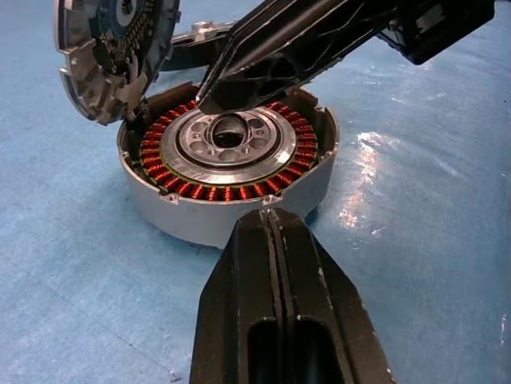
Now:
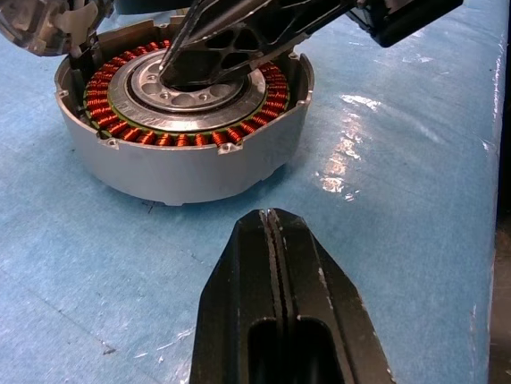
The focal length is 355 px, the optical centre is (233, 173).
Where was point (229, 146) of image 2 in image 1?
[270, 197]
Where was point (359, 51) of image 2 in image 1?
[376, 90]
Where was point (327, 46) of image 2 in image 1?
[346, 87]
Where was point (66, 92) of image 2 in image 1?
[127, 153]
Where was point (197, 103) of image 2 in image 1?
[240, 157]
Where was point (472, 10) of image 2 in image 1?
[483, 41]
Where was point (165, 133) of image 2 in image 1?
[213, 186]
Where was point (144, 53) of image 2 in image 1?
[186, 111]
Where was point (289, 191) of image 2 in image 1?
[320, 229]
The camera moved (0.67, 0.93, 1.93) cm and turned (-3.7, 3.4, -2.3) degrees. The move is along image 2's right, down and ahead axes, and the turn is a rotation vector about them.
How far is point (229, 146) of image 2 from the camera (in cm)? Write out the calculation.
Same point in image 1: (270, 197)
Lens distortion: small
With the camera's turn undone = (270, 197) rotated by (3.7, -3.4, 2.3) degrees = (248, 175)
Shift in y = 175 - 146 = 29 px
Pixels from centre = 175 - 173 = 2 px
Depth = (focal length × move down - pixels from centre × move ahead) / shift = (355 × 0.93 - 2 × 1.93) / 29 = (330.15 - 3.86) / 29 = 326.29 / 29 = 11.3 cm
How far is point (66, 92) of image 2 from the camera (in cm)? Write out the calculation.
Same point in image 1: (127, 153)
Lens distortion: small
With the camera's turn undone = (127, 153) rotated by (3.7, -3.4, 2.3) degrees = (104, 124)
Shift in x = 104 - 66 = 38 px
Pixels from centre = 104 - 233 = -129 px
Depth = (focal length × move right - pixels from centre × move ahead) / shift = (355 × 0.67 - (-129) × 1.93) / 38 = (237.85 - (-248.97)) / 38 = 486.82 / 38 = 12.8 cm
